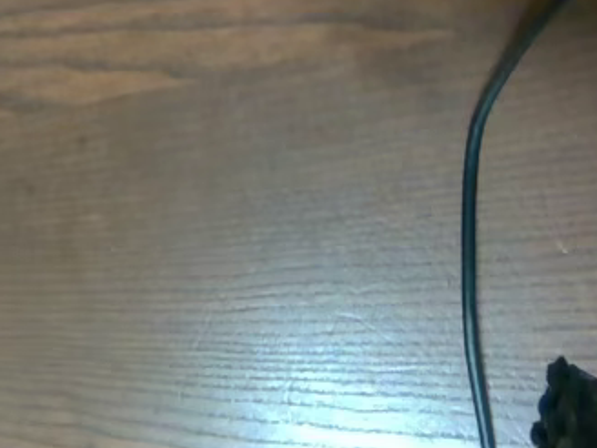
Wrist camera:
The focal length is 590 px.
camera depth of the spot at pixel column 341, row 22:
23 cm
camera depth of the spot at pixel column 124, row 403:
27 cm
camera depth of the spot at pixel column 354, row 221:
24 cm
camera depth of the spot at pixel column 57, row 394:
28 cm
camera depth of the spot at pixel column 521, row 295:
23 cm
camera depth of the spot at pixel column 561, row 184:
22 cm
